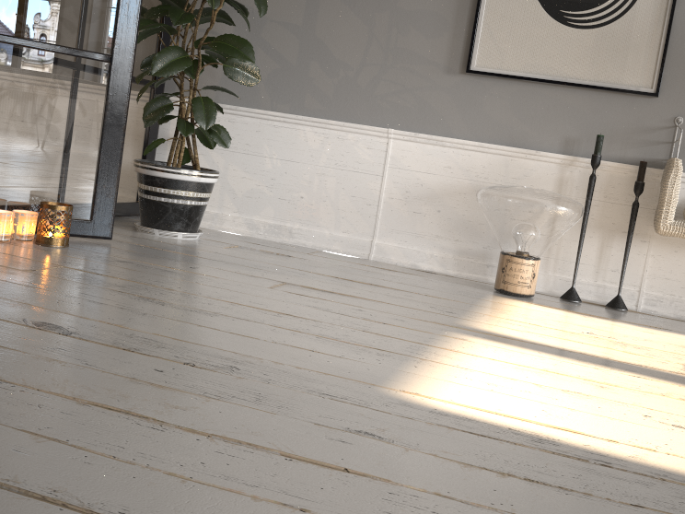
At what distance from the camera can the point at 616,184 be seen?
11.1ft

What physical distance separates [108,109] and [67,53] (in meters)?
0.23

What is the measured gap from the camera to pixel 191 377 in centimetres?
157

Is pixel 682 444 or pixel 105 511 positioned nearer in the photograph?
pixel 105 511

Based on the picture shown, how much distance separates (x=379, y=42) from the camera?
3.65 meters

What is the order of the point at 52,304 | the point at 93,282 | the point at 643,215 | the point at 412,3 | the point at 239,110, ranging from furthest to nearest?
the point at 239,110, the point at 412,3, the point at 643,215, the point at 93,282, the point at 52,304

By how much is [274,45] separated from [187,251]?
1225mm

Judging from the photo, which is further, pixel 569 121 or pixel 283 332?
pixel 569 121

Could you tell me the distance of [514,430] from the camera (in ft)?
5.01

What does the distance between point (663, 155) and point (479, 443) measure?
2300 millimetres

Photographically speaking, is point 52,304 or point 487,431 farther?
point 52,304

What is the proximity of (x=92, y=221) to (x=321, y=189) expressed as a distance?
1.14m

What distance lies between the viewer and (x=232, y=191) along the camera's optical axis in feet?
12.9

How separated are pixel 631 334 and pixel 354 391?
1.48 meters

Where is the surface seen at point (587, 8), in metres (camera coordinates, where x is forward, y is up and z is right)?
(3.33, 1.04, 1.03)

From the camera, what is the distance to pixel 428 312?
8.51 ft

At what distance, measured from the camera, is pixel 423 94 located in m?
3.60

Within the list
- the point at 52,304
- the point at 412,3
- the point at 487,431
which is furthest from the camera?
the point at 412,3

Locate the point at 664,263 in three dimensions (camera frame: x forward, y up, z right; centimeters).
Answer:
(334, -3, 134)

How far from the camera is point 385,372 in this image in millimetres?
1796

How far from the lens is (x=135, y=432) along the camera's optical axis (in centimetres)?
125

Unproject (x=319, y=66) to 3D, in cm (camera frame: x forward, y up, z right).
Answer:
(374, 88, -11)

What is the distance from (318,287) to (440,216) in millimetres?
1054
